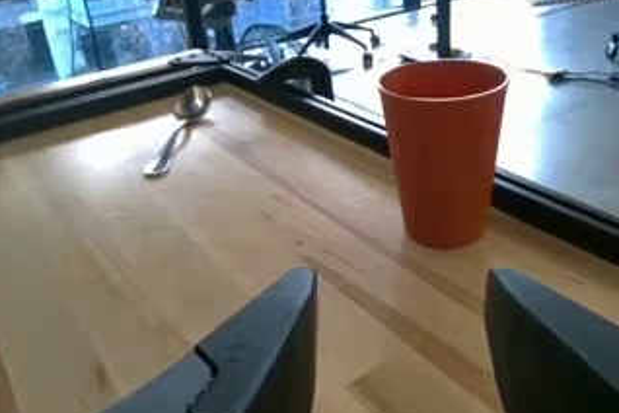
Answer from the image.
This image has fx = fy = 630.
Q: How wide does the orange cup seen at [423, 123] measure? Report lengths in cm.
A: Roughly 6.2cm.
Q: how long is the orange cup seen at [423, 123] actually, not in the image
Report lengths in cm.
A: It comes to about 11.9cm.
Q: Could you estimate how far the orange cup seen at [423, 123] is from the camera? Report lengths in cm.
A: I'd estimate 36.3cm.
